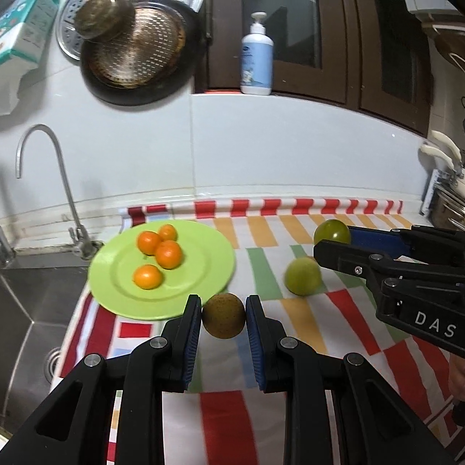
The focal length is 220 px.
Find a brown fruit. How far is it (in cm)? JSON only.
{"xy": [224, 315], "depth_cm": 11.4}
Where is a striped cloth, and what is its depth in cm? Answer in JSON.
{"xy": [226, 407], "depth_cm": 16.3}
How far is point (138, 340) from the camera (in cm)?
22.0
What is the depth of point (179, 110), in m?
0.340
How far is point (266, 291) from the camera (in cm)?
28.6
